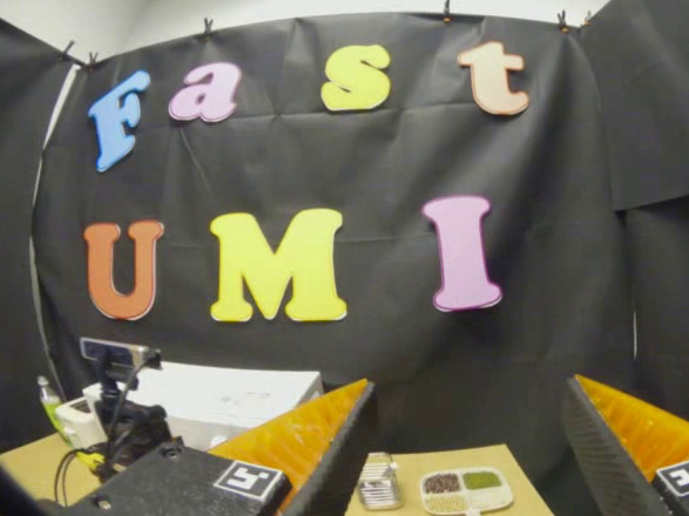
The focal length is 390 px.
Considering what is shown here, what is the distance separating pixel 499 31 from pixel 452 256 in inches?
32.40

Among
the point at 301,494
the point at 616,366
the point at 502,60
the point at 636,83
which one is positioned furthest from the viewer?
the point at 502,60

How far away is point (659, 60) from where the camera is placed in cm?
52.5

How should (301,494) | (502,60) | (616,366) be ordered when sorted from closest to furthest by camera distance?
(301,494)
(616,366)
(502,60)

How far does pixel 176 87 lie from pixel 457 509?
1.386 m

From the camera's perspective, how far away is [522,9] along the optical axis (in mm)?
907

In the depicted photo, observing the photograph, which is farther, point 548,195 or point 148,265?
point 148,265

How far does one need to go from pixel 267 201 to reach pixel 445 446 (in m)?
0.844

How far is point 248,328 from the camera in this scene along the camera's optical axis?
922 millimetres

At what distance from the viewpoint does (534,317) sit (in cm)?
85.0

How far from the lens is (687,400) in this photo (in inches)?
21.43

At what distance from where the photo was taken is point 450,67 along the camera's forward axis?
91.0 cm

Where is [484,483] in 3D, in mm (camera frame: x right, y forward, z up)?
(222, 560, -493)

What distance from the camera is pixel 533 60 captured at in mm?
871

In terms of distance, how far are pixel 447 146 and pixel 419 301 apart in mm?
450

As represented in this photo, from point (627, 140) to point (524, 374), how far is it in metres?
0.756

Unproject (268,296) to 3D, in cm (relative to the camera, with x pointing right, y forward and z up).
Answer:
(-19.2, 92.1, -10.6)

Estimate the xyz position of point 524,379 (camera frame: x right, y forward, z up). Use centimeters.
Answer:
(43.8, 84.2, -36.6)

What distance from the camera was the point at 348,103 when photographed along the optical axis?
3.082ft

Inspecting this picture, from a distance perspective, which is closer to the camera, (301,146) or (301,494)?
(301,494)

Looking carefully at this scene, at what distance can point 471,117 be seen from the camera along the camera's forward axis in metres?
0.886

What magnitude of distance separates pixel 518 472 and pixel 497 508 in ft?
0.491
